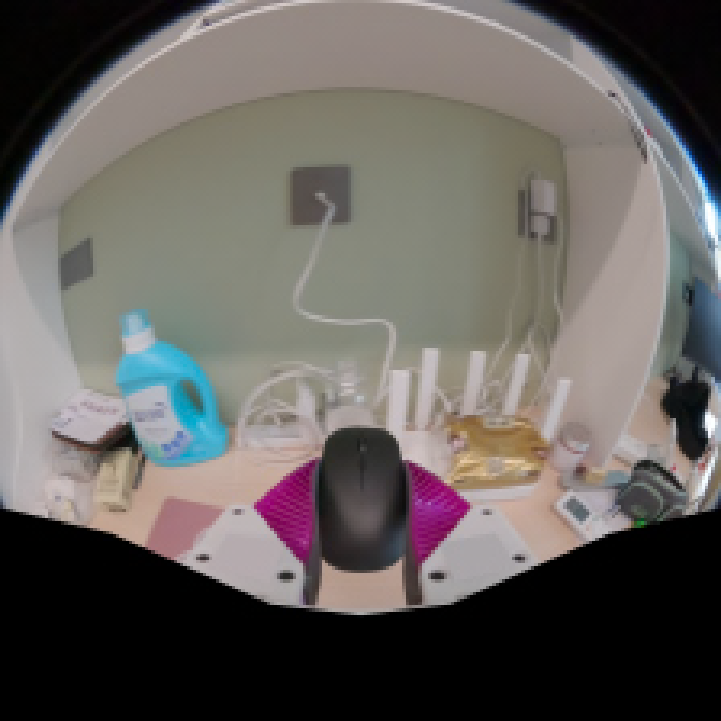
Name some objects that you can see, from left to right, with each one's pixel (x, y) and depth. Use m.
- blue detergent bottle: [165, 423], 0.368 m
- pink paper: [178, 523], 0.298 m
- white power strip: [284, 432], 0.470 m
- clear plastic bottle: [346, 403], 0.358 m
- gold wipes package: [500, 458], 0.330 m
- white power adapter: [542, 194], 0.333 m
- small jar: [571, 445], 0.349 m

